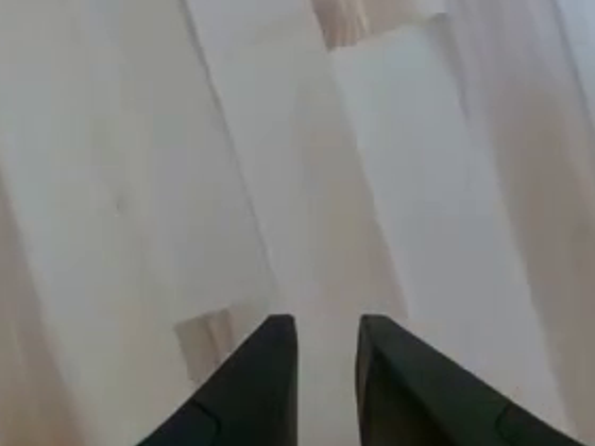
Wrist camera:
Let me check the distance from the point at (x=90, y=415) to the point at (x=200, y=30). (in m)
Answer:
0.156 meters or so.
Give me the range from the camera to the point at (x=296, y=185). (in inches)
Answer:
The camera is 10.0 inches from the point at (x=296, y=185).
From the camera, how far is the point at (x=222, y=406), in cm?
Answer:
It's about 7.3 centimeters away.
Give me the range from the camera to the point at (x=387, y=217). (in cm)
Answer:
Maybe 25.1 centimeters.
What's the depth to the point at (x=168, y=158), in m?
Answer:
Roughly 0.259 meters.
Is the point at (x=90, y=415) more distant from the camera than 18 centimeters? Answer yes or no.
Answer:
Yes
